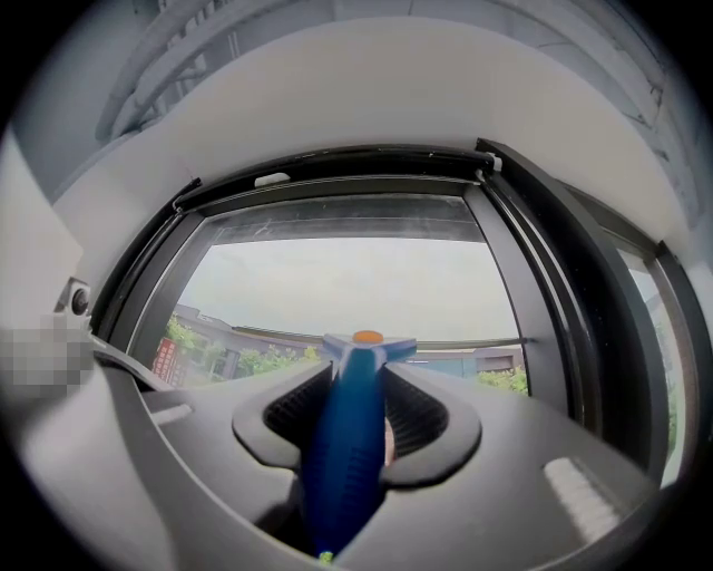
- What's the z-distance of the spot at [431, 271] from the camera? Give it in cm. No need to be exact.
= 23
- between the spot at [439, 267] and the spot at [390, 374] which is further from camera
= spot at [439, 267]
- what is distance between the spot at [370, 339] and the spot at [390, 374]
Give it in cm. No need to be exact.
= 4
